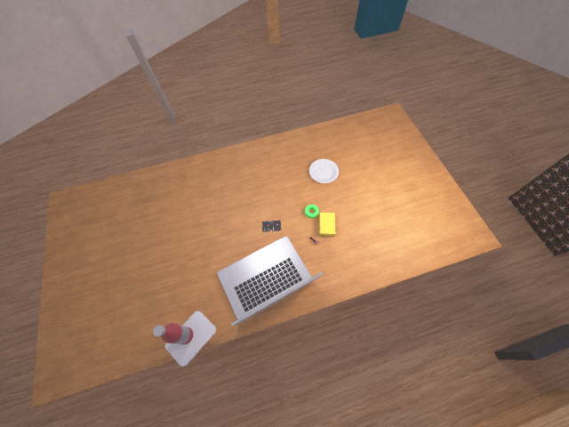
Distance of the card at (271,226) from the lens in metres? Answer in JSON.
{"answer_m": 1.28}
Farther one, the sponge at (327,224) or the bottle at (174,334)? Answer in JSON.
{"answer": "sponge"}
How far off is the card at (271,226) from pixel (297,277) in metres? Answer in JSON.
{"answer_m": 0.27}
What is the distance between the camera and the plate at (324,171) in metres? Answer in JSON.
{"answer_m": 1.41}
